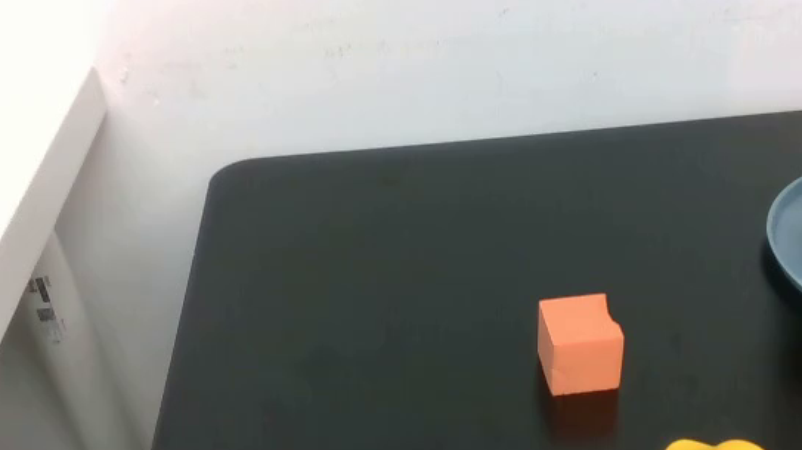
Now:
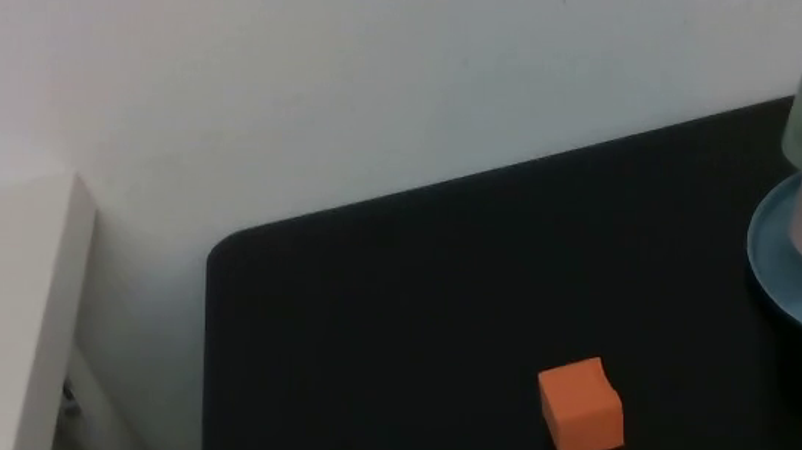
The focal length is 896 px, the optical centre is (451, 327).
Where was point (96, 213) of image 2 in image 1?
[106, 112]
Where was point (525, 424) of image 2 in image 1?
[517, 356]
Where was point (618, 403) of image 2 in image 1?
[619, 336]
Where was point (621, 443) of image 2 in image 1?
[616, 385]
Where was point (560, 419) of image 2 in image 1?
[557, 345]
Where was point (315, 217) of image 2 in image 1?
[327, 153]
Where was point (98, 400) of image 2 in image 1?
[72, 313]
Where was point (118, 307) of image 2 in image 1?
[111, 223]
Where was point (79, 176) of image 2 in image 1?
[95, 71]
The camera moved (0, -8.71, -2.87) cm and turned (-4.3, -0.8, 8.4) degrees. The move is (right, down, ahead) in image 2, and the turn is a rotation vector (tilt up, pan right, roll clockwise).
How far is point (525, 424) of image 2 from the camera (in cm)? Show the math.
Same point in image 1: (517, 356)
Lens distortion: small
With the camera's turn undone = (517, 356) rotated by (4.3, 0.8, -8.4) degrees = (528, 278)
Parallax in y = 278 - 424 = -146 px
Pixels from centre = 278 - 327 = -49 px
Depth = (focal length * move down - pixels from centre * move ahead) / parallax = (896 * (-8.71) - (-49) * (-2.87)) / (-146) = (-7804.16 - 140.63) / (-146) = -7944.79 / (-146) = 54.4 cm
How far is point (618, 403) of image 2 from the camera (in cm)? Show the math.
Same point in image 1: (619, 336)
Lens distortion: small
With the camera's turn undone = (619, 336) rotated by (4.3, 0.8, -8.4) degrees = (627, 243)
Parallax in y = 243 - 403 = -160 px
Pixels from centre = 243 - 327 = -84 px
Depth = (focal length * move down - pixels from centre * move ahead) / parallax = (896 * (-8.71) - (-84) * (-2.87)) / (-160) = (-7804.16 - 241.08) / (-160) = -8045.24 / (-160) = 50.3 cm
